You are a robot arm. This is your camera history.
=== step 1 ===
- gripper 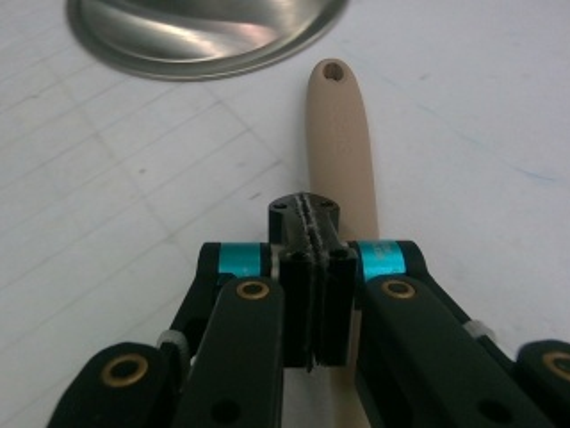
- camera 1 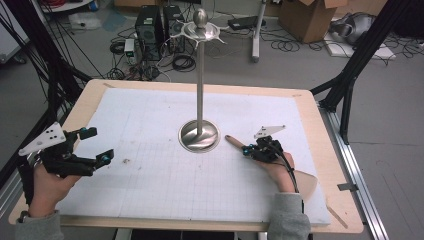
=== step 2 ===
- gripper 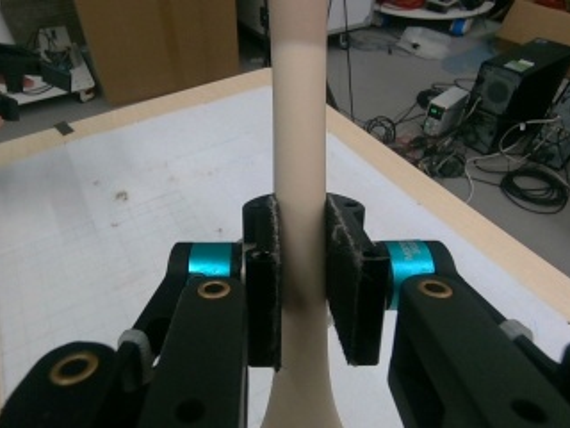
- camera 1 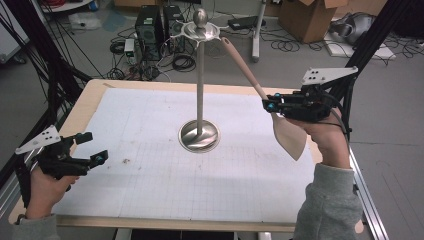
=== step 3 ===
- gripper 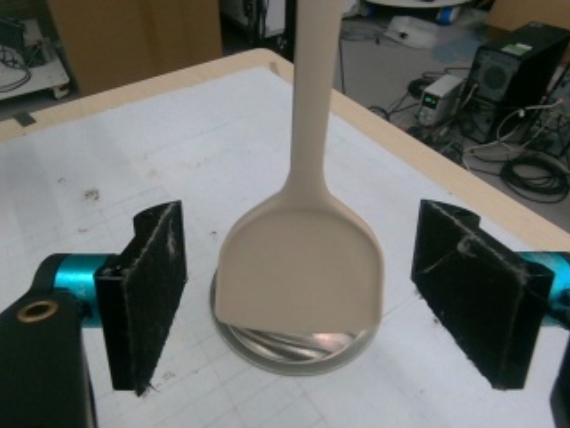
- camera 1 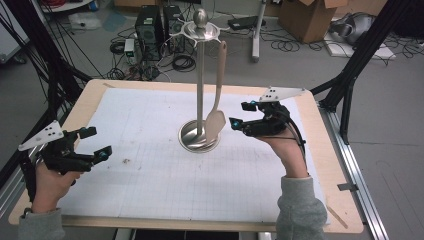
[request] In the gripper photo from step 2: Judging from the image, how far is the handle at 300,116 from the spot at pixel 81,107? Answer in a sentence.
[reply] distance from the handle at 300,116 to the spot at pixel 81,107 is roughly 85.8 inches
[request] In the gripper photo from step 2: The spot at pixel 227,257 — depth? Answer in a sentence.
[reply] By my estimate, the spot at pixel 227,257 is 3.2 inches from the camera.
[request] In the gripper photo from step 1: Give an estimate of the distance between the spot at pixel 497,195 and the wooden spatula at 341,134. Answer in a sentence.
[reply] Between the spot at pixel 497,195 and the wooden spatula at 341,134, the distance is 2.4 inches.
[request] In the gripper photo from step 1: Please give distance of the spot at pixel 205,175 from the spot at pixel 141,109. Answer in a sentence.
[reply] The actual distance between the spot at pixel 205,175 and the spot at pixel 141,109 is close to 1.8 inches.
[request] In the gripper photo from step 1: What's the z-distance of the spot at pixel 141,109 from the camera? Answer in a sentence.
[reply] By my estimate, the spot at pixel 141,109 is 6.1 inches from the camera.
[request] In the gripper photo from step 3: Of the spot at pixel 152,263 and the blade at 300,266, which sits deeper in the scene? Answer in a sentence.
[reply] Measured from the camera, the farther of the spot at pixel 152,263 and the blade at 300,266 is the blade at 300,266.
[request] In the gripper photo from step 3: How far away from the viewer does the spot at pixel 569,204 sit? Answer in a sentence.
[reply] The spot at pixel 569,204 is at a depth of 53.9 inches.
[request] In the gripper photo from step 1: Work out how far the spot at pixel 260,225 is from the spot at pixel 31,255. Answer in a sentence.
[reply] The Euclidean distance from the spot at pixel 260,225 to the spot at pixel 31,255 measures 3.1 inches.
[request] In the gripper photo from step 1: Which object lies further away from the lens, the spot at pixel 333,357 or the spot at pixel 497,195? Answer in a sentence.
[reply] Seen from the camera, of the spot at pixel 333,357 and the spot at pixel 497,195 the further one is the spot at pixel 497,195.
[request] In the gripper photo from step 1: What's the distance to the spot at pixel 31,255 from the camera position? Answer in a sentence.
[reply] In camera coordinates, the spot at pixel 31,255 has a depth of 4.9 inches.
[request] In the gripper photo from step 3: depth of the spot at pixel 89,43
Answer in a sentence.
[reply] Along the camera's viewing axis, the spot at pixel 89,43 is 66.4 inches out.
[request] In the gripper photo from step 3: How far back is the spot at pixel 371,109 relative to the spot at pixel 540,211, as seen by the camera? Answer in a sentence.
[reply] The range offset of the spot at pixel 371,109 beyond the spot at pixel 540,211 is 16.5 inches.
